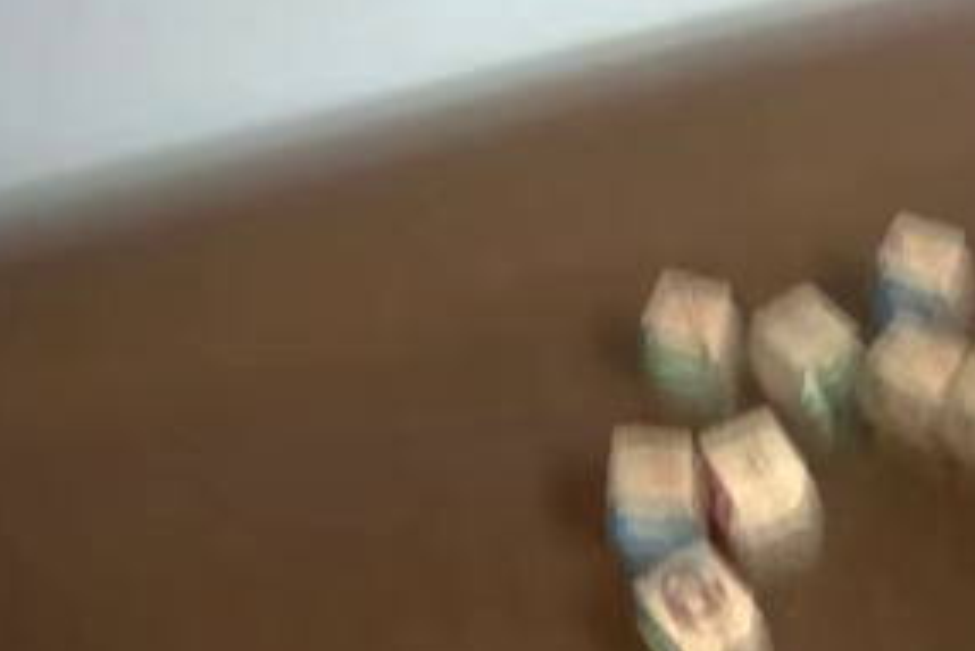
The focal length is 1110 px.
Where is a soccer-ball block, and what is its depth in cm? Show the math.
Position in the image: (656, 482)
Opposite edges: (608, 501), (700, 501)
Span in pixels = 700 - 608 = 92 px
Actual span ≈ 3.3 cm
Distance = focal length · actual span / span in pixels = 1110 · 3.3 / 92 = 39.8 cm
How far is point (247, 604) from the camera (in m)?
0.419
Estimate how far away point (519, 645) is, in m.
0.403
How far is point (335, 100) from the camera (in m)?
0.564
